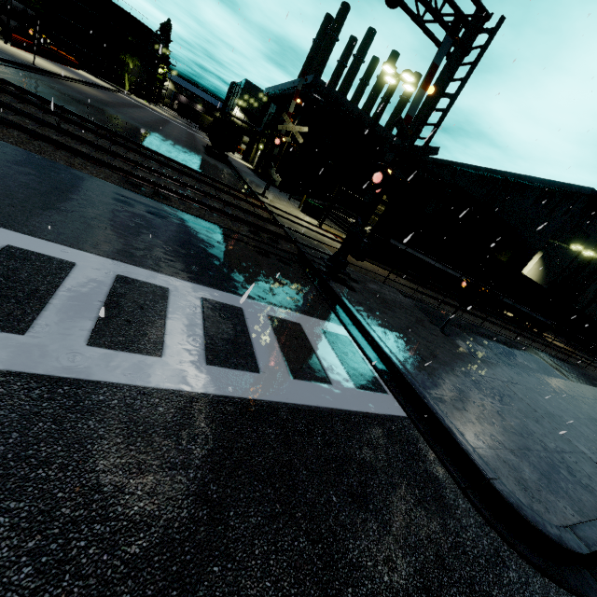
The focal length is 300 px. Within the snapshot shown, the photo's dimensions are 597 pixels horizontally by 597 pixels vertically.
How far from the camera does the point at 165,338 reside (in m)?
4.21

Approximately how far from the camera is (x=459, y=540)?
3.62 metres

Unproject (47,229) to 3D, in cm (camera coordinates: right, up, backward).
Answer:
(-430, 117, -510)

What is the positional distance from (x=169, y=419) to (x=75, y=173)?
810 centimetres

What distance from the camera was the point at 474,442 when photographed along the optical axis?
5289 millimetres

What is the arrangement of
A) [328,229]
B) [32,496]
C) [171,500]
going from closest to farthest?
1. [32,496]
2. [171,500]
3. [328,229]

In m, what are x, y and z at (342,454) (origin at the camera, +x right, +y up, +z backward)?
(0.58, -2.05, -3.92)

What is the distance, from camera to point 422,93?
815 cm

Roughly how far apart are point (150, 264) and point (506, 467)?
7.33 metres

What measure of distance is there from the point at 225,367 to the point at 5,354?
2.31 meters

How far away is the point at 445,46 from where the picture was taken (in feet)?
25.3

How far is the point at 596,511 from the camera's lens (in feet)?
17.3

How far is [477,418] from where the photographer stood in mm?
6219

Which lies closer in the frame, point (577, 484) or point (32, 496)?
point (32, 496)

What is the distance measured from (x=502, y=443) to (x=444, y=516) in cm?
283

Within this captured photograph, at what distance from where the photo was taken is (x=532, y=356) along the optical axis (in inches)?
713

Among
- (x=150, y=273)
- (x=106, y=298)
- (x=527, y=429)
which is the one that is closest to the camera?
(x=106, y=298)

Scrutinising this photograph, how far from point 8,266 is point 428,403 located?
699 centimetres

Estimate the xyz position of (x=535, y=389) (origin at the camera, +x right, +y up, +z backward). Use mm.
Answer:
(8481, -3249, -10664)

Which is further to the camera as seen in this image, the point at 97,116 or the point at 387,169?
the point at 97,116

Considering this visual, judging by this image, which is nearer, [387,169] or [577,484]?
[577,484]

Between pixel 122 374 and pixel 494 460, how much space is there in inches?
234

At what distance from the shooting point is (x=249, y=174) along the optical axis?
30.0m
